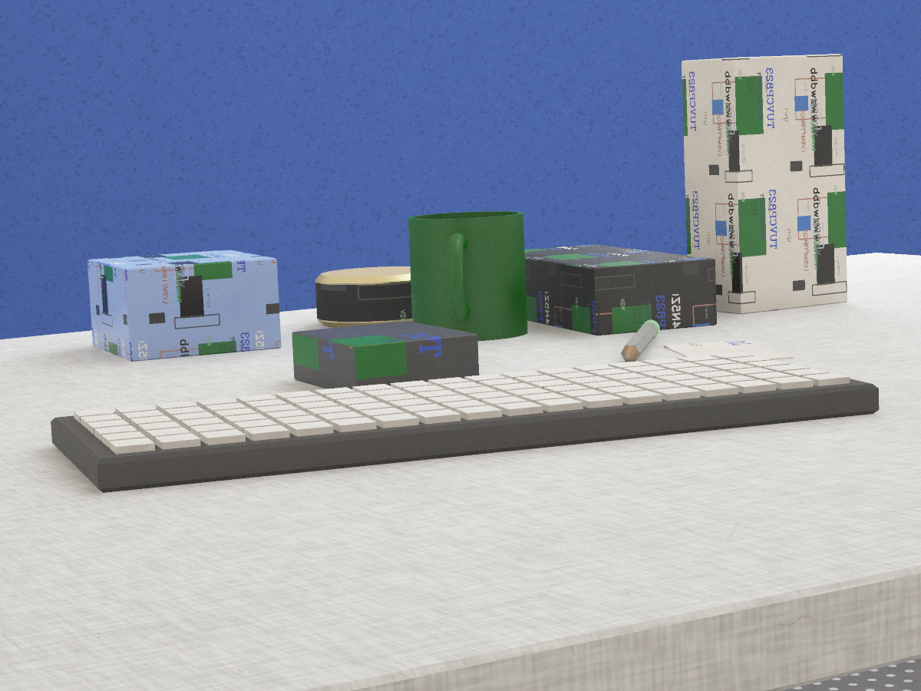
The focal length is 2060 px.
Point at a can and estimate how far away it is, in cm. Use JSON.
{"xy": [364, 296], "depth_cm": 138.5}
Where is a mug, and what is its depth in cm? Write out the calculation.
Pixel: (470, 272)
Endpoints: (411, 278), (525, 274)
Apparent span = sqrt((525 - 411)**2 + (278 - 274)**2) = 114 px
Real span ~ 7.2 cm
Distance = focal length * real span / apparent span = 2060 * 7.2 / 114 = 130.1 cm
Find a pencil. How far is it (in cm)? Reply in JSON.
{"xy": [640, 341], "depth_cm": 118.1}
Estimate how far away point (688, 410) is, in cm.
91.4
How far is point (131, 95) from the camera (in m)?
4.790
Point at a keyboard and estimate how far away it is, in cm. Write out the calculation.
Pixel: (446, 418)
Endpoints: (64, 454), (864, 381)
Apparent span = sqrt((864 - 64)**2 + (454 - 381)**2) = 803 px
Real span ~ 36.5 cm
Distance = focal length * real span / apparent span = 2060 * 36.5 / 803 = 93.6 cm
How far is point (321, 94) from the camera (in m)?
4.853
